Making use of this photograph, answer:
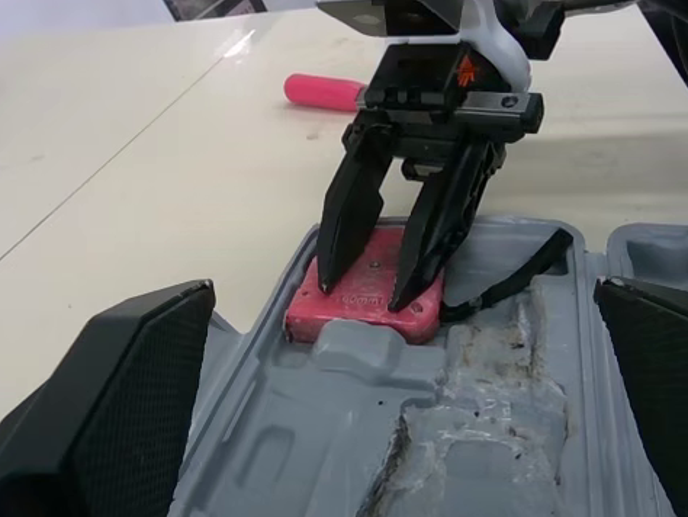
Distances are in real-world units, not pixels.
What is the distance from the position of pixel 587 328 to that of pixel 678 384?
11.9 centimetres

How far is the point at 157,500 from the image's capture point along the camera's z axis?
0.077 metres

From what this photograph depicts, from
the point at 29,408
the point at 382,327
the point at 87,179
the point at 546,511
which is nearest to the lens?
the point at 29,408

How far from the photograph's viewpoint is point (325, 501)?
0.527 feet

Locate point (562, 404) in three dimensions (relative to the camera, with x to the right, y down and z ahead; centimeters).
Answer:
(6.7, 4.5, 17.4)

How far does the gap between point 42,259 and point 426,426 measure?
0.257 m

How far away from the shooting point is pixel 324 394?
0.201 meters

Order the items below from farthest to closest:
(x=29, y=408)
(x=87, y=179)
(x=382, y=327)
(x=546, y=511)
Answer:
(x=87, y=179) → (x=382, y=327) → (x=546, y=511) → (x=29, y=408)

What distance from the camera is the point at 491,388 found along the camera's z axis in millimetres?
196

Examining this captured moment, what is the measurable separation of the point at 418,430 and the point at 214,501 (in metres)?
0.068

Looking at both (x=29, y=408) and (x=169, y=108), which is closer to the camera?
(x=29, y=408)

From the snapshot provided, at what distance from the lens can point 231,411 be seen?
0.638 feet

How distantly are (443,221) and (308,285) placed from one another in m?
0.060

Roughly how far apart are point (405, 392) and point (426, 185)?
0.261 ft

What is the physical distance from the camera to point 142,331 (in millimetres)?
73

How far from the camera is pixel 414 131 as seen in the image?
23.3 cm

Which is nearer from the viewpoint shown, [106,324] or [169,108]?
[106,324]

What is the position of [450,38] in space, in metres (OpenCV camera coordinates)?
(0.041, -0.085, 0.216)

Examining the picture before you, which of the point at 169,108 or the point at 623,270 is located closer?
the point at 623,270

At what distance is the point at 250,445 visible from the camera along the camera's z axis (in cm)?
19.2

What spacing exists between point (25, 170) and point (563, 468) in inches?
17.18

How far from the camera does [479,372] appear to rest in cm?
20.2

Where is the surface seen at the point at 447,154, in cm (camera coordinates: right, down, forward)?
(4.2, -4.3, 23.2)
